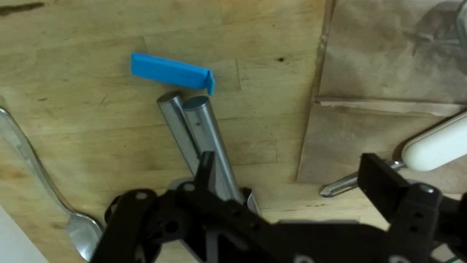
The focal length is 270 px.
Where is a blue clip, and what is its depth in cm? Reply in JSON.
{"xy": [169, 71], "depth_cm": 18.4}
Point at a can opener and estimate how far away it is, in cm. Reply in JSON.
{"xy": [212, 141], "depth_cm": 18.3}
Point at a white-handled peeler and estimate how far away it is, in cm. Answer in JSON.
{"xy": [434, 147], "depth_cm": 19.3}
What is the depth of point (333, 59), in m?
0.177
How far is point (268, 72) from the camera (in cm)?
18.8
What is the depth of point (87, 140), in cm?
23.6
